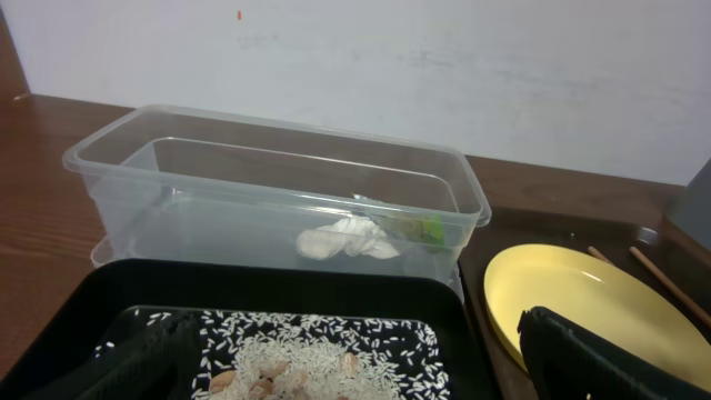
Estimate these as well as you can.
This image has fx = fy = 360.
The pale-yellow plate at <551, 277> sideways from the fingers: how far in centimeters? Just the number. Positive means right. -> 19.5
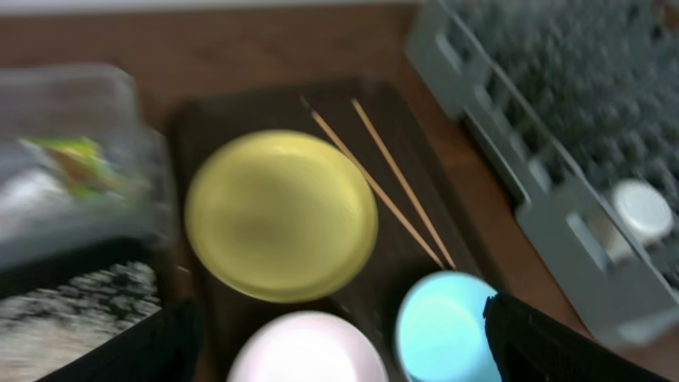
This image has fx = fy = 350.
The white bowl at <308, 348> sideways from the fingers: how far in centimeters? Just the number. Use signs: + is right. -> -2.9
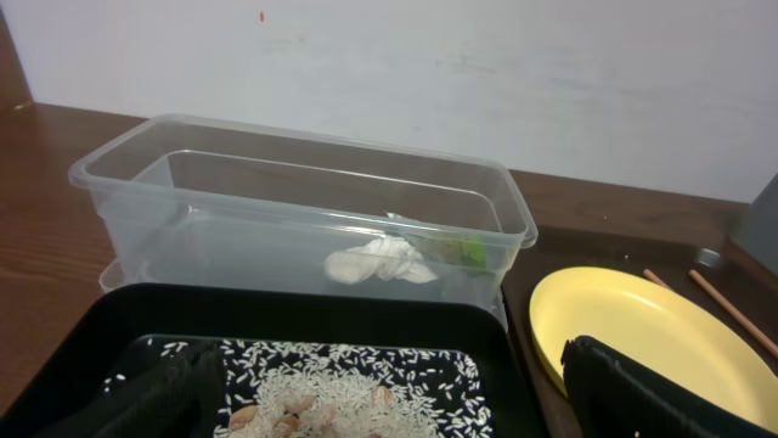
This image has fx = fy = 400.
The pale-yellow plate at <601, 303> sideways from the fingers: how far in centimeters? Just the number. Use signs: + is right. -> 19.2
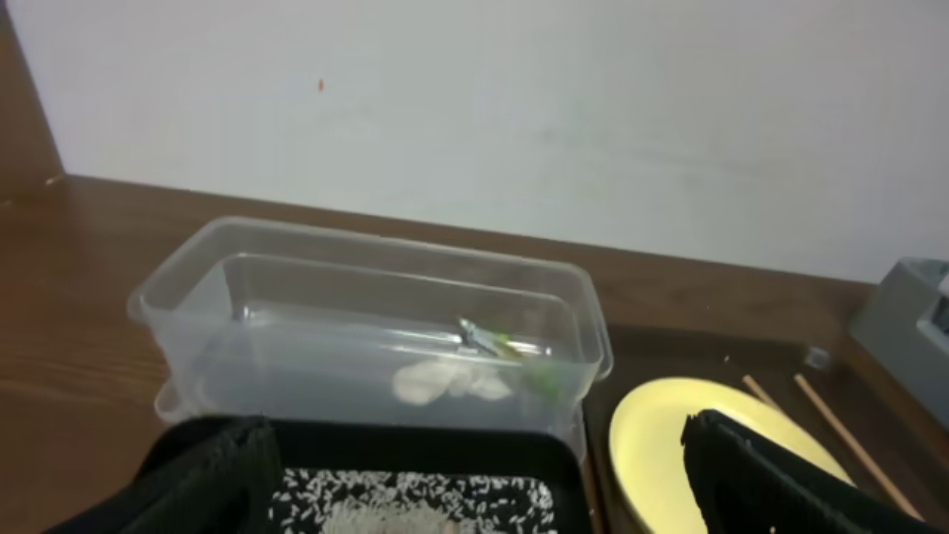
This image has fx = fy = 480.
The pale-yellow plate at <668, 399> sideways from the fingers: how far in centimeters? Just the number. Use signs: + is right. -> 16.3
